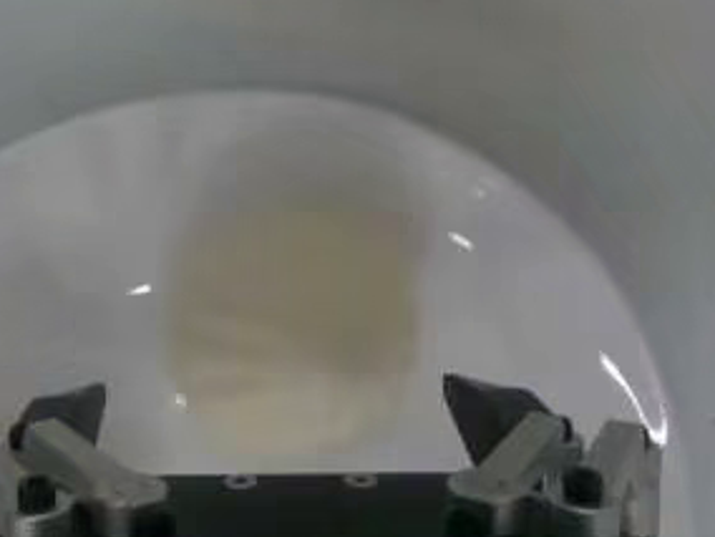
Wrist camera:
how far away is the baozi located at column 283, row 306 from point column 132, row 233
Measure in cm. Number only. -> 5.5
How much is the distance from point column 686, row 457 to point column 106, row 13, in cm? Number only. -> 25.5
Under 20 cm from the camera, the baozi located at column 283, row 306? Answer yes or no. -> no
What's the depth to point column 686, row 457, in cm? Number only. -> 32.2
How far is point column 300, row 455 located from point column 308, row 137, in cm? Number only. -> 10.4
